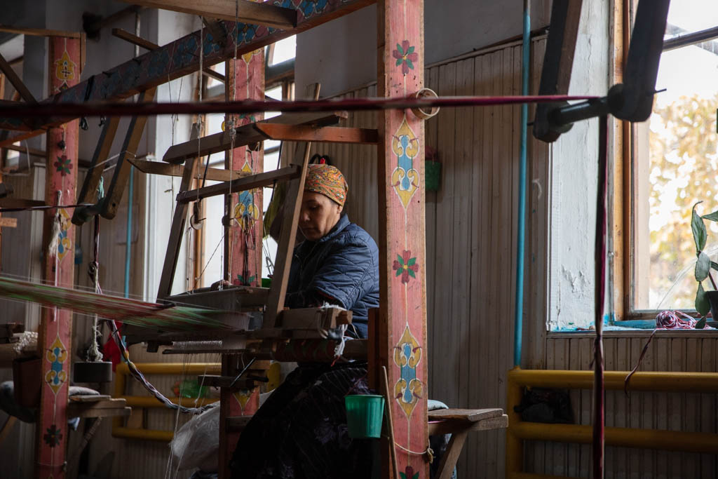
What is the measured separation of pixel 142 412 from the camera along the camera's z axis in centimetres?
612

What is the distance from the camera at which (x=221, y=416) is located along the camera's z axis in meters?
3.84

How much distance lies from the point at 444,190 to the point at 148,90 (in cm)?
166

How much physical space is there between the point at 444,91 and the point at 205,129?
2.72 m

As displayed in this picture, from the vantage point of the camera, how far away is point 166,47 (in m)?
3.94

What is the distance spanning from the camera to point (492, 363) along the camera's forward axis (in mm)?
3896

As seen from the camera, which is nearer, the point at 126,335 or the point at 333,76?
the point at 126,335

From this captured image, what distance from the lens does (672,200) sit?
3631 millimetres

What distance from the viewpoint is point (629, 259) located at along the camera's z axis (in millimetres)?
3693

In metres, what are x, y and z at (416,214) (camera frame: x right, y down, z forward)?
(0.19, -0.08, 2.64)

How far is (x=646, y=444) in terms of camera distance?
10.5 feet

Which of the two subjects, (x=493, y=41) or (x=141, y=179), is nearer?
(x=493, y=41)

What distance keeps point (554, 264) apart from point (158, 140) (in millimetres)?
3877

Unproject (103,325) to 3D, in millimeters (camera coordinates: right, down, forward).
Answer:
(-2312, 774, 7090)

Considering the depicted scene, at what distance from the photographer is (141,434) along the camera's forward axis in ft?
19.7

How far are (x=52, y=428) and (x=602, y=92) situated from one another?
12.4 ft

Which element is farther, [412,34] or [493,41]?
[493,41]

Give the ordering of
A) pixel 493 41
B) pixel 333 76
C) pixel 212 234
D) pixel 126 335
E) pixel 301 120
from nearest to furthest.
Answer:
pixel 301 120, pixel 126 335, pixel 493 41, pixel 333 76, pixel 212 234

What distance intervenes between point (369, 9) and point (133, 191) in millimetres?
2955

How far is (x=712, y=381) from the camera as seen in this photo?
301 centimetres

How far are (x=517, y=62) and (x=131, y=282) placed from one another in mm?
4022

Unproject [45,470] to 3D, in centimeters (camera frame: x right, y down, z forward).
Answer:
(-192, 142, 480)

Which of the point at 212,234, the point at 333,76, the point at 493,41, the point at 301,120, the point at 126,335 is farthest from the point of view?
the point at 212,234
